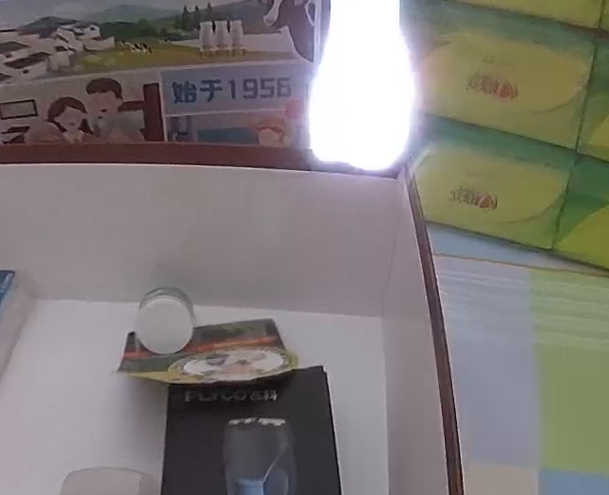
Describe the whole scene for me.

A white, brown-edged compartment holds a black box, a colourful flat packet and a small round whitish item. Behind it is an illustrated panel with a cow and people on it, and green and yellow packages are stacked to the right. A very bright glare covers part of the view near the top.

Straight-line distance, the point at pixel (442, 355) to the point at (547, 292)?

About 0.236 m

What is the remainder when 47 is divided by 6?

The remainder is 5, because 6 times 7 is 42 and 47 minus 42 is 5.

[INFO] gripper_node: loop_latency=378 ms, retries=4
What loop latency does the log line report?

The log line reports a loop latency of 378 ms.

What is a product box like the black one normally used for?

It is used to hold and protect a product until someone opens it.

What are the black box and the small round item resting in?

A white compartment with brown edges.

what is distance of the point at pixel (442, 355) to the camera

About 0.269 m

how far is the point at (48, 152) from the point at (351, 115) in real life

About 0.219 m

